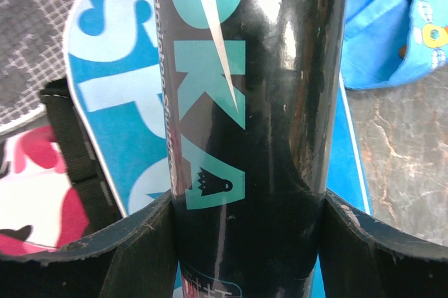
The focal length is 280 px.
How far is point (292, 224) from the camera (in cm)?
9.8
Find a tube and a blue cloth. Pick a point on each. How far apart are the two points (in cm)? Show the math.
Tube: at (249, 51), depth ~ 7.5 cm
Blue cloth: at (431, 28), depth ~ 25.3 cm
Difference in the image plane ~ 18.6 cm
Depth difference = 25.3 - 7.5 = 17.8 cm
Total distance = sqrt(difference in the image plane**2 + depth difference**2) = sqrt(18.6**2 + 17.8**2) = 25.7 cm
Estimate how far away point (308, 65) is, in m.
0.080
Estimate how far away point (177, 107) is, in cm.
8.8
